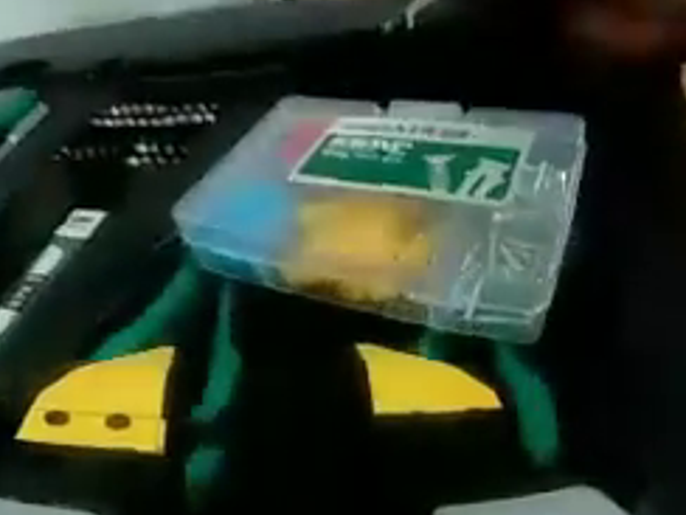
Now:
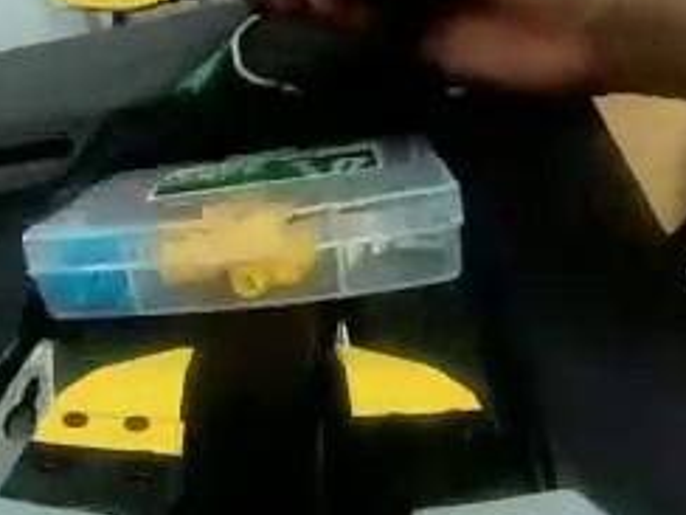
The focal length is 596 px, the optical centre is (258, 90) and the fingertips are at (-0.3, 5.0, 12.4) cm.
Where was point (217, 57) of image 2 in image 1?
[396, 19]
